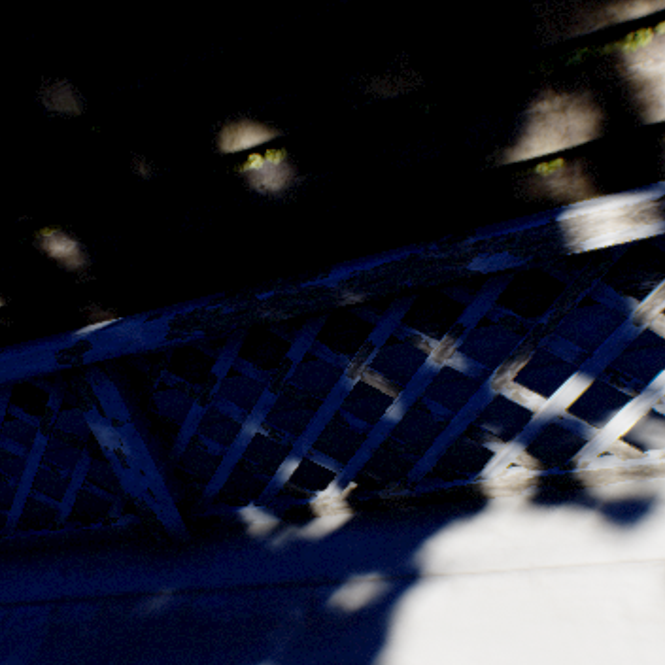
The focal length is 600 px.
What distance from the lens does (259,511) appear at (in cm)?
251

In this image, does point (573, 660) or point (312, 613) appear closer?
point (573, 660)

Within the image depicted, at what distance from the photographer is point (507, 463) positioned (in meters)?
2.29

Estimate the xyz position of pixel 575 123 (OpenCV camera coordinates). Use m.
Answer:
(0.62, -0.54, 1.70)

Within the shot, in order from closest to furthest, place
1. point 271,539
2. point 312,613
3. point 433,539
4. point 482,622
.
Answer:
1. point 482,622
2. point 312,613
3. point 433,539
4. point 271,539

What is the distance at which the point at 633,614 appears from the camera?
1.80 metres

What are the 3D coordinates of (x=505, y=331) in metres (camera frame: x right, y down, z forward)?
(0.93, 0.01, 3.49)

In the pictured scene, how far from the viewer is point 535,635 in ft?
5.92

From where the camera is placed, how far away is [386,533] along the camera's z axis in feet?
7.59

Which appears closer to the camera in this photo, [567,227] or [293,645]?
[567,227]

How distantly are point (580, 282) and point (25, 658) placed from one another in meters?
2.41

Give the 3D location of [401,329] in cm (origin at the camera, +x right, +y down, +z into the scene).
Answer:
(22, 0, 211)

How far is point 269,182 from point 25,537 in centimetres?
218

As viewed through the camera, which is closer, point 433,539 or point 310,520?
point 433,539

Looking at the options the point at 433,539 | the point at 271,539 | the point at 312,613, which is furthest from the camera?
the point at 271,539

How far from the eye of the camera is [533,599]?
6.28ft

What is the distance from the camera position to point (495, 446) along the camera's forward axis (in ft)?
7.50

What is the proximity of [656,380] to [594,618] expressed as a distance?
2.55ft

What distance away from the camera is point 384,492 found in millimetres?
2410

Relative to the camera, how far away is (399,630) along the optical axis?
1.92 metres

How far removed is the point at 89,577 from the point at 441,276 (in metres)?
1.97

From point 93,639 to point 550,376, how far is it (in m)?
2.30

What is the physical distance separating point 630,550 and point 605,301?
79 centimetres
